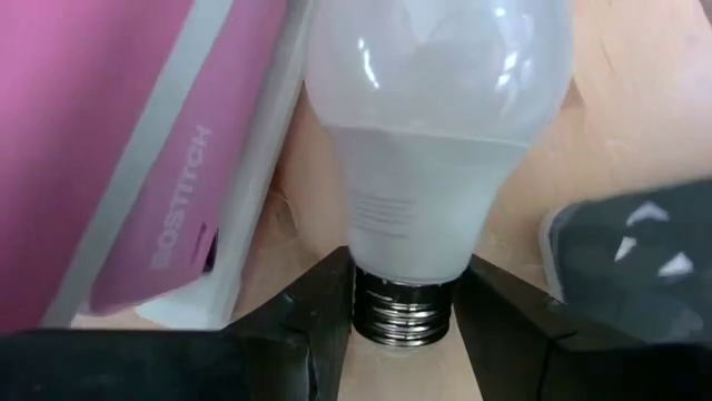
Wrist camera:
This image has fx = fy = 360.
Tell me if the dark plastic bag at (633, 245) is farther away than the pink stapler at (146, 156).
Yep

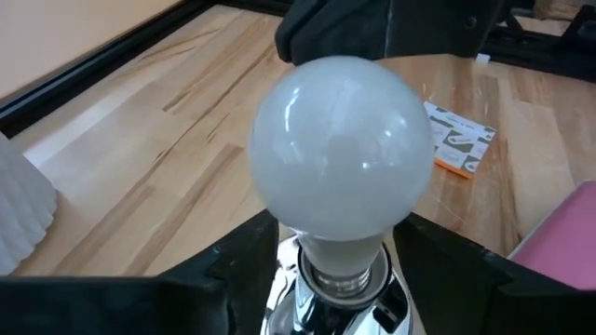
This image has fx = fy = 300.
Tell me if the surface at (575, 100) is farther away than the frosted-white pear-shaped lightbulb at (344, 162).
Yep

